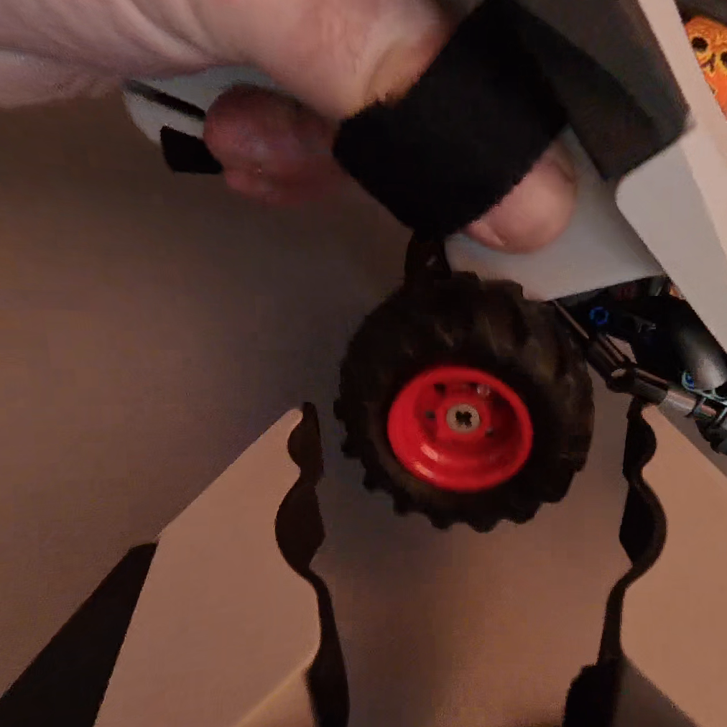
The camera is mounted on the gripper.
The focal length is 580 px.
camera to the point at (228, 585) distance pls
Measure in centimeters.
Answer:
8.2cm, roughly.
Tell me how far it is between the point at (228, 585) and the point at (271, 590). Measure in centimeters.
Answer:
Straight line: 0.6cm.
How far is the point at (128, 491) away from the point at (182, 442)? Measure in centimeters.
Answer:
It's about 2.0cm.
Which object has the greater depth, the point at (444, 358) or the point at (271, 590)?
Answer:
The point at (444, 358).
Which of the two, the point at (340, 3) or the point at (182, 442), is further from the camera?
Answer:
The point at (182, 442) is deeper.
From this vantage point, how far off is the point at (128, 491)? Measure in centimeters.
Answer:
The depth is 17.3cm.
